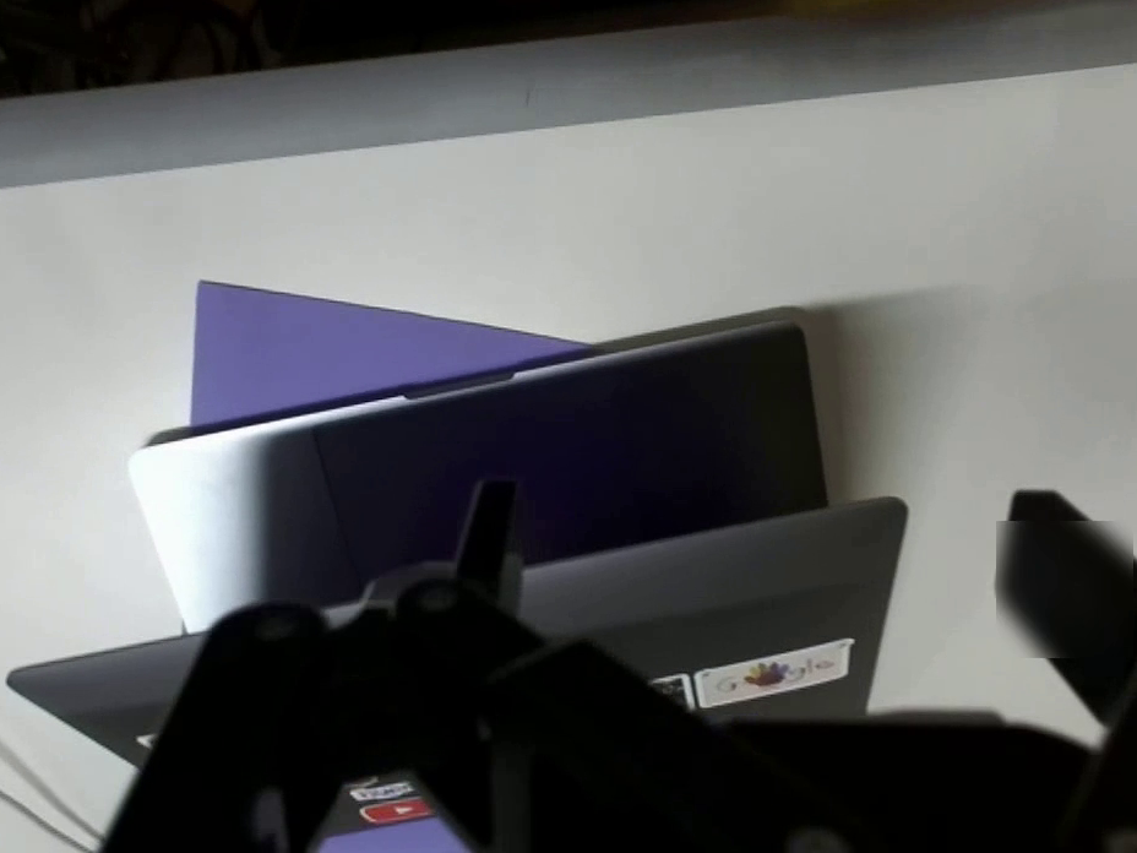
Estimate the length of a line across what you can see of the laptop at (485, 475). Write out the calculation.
Physical size: about 30.4 cm
Opposite edges: (154, 541), (813, 410)
Apparent size = sqrt((813 - 154)^2 + (541 - 410)^2) = 672 px
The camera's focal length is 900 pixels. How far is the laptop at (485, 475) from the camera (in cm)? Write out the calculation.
Distance = focal length * physical size / apparent size = 900 * 30.4 / 672 = 40.7 cm
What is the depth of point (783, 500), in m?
0.41
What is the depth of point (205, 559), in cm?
41.1
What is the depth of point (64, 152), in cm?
37.1
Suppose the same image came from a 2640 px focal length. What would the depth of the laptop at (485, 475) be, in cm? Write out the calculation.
Distance = focal length * physical size / apparent size = 2640 * 30.4 / 672 = 119.4 cm
